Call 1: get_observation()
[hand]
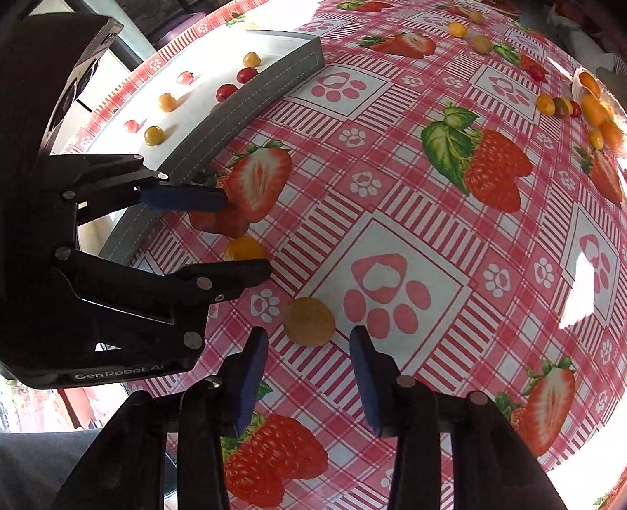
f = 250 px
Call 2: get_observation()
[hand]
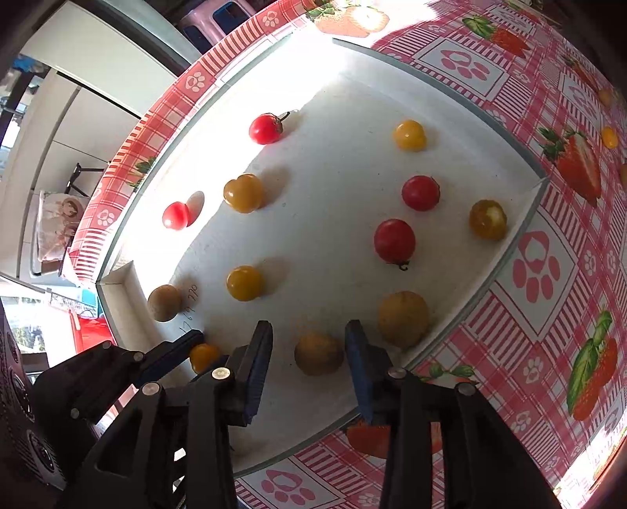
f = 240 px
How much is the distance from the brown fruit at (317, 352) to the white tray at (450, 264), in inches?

Around 3.3 inches.

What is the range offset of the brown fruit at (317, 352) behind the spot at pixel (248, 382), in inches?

Roughly 1.5 inches.

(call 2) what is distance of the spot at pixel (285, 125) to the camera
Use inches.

Close to 5.9 inches.

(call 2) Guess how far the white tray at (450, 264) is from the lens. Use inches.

Roughly 4.5 inches from the viewpoint.

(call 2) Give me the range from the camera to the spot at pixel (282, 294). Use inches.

Estimated at 5.5 inches.

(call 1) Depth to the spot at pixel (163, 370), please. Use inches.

2.9 inches or so.

